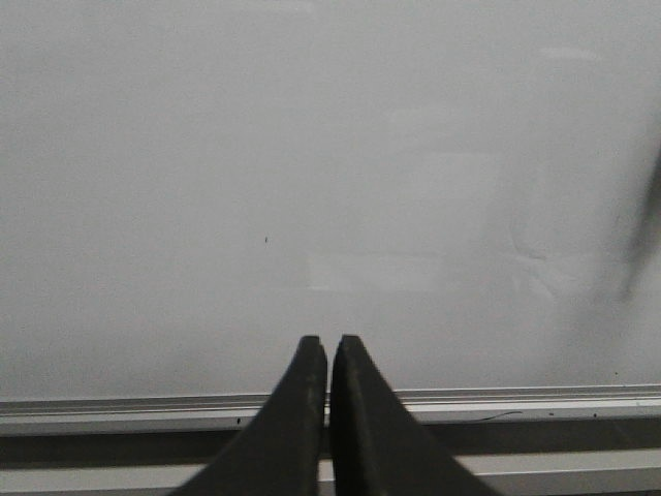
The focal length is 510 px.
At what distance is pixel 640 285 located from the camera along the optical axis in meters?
0.255

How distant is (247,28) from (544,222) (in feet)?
0.512

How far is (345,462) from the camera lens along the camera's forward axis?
0.248 feet

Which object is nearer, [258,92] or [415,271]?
[258,92]

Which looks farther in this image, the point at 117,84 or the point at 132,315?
the point at 132,315

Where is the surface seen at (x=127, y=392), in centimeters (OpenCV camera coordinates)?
(-10.2, 8.2, 25.6)

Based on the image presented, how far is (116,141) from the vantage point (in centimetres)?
21.1

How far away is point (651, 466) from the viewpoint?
30.1 centimetres

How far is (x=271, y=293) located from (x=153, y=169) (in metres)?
0.077

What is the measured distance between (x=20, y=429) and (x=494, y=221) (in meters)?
0.253

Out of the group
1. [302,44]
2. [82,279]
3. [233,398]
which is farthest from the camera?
[233,398]

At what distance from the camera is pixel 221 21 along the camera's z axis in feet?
0.648

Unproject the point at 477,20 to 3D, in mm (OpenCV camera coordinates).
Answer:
(58, -82, 204)

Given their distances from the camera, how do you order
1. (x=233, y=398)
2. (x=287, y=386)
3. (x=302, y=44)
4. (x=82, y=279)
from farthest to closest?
(x=233, y=398)
(x=82, y=279)
(x=302, y=44)
(x=287, y=386)

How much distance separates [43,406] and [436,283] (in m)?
0.204

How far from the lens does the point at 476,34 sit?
0.675 feet

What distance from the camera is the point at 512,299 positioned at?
25.2 centimetres

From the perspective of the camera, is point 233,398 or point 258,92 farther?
point 233,398

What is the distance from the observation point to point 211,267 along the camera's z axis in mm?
234

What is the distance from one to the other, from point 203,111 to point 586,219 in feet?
0.585

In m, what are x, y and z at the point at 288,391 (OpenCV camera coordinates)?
(-0.007, 0.028, 0.087)

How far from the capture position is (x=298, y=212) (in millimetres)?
227

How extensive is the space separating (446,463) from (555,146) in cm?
18.9
